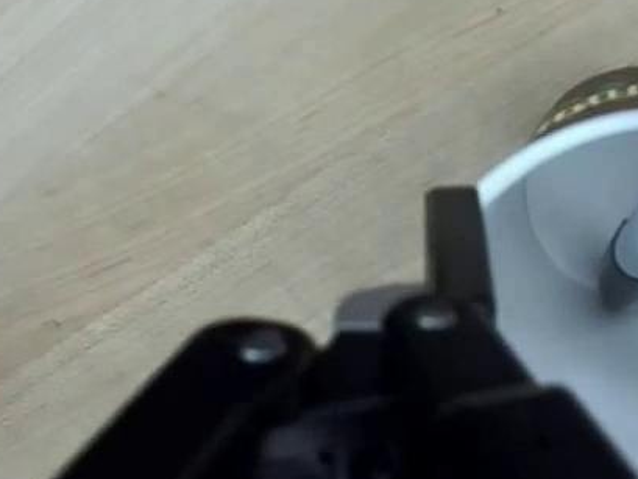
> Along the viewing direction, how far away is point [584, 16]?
28.4 cm
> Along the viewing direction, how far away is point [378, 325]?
13.2 cm
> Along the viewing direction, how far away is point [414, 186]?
31.0 cm
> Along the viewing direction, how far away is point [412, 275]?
31.9 cm
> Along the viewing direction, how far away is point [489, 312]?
13.1 cm
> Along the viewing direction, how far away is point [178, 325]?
34.1 cm
